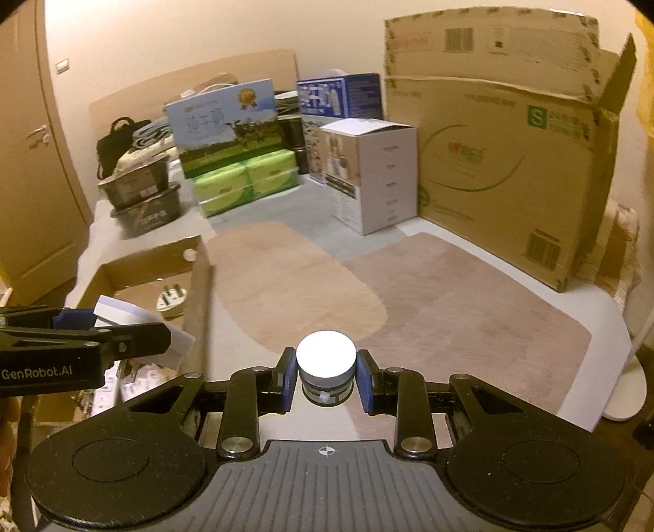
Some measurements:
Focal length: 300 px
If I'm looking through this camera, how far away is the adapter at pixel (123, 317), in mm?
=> 155 mm
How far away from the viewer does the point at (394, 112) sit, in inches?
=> 19.8 in
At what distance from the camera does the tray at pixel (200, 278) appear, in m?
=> 0.425 m
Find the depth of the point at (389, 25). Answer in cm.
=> 40.4 cm
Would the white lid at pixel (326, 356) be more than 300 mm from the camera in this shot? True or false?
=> false
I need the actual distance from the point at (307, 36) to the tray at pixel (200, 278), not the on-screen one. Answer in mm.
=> 1818 mm
